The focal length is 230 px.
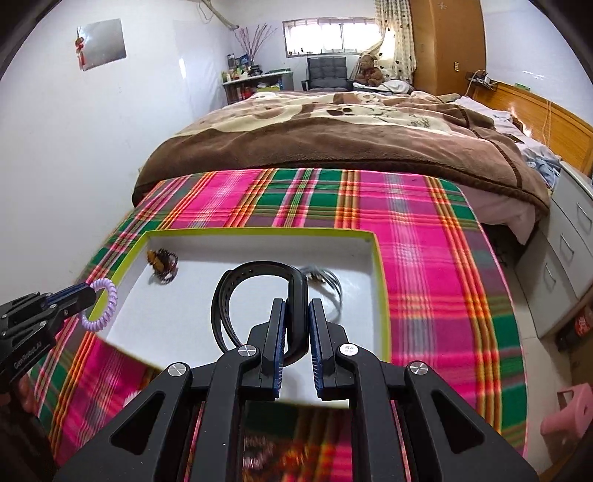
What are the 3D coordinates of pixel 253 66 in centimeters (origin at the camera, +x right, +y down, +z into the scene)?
(-50.5, -221.4, 207.9)

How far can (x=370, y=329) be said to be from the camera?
17.1 cm

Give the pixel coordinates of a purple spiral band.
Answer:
(100, 306)

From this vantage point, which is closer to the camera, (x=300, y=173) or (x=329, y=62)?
(x=300, y=173)

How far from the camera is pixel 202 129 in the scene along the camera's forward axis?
0.782 m

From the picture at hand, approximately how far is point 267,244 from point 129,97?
1760 millimetres

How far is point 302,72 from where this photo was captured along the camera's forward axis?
2.183 m

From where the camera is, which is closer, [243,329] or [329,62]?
[243,329]

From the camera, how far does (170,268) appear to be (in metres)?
0.236

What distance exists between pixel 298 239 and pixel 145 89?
1.891 metres

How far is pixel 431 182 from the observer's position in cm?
32.0

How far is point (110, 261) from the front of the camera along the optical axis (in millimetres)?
274

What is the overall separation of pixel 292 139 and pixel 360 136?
0.221m

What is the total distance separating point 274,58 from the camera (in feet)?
6.836

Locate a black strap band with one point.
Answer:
(256, 293)

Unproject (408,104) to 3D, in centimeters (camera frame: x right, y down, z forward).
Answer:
(63.4, -80.5, 96.9)

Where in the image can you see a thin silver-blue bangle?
(326, 282)

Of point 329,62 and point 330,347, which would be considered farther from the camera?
point 329,62

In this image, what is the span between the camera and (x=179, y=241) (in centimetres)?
25.4

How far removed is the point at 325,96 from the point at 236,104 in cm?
54.2
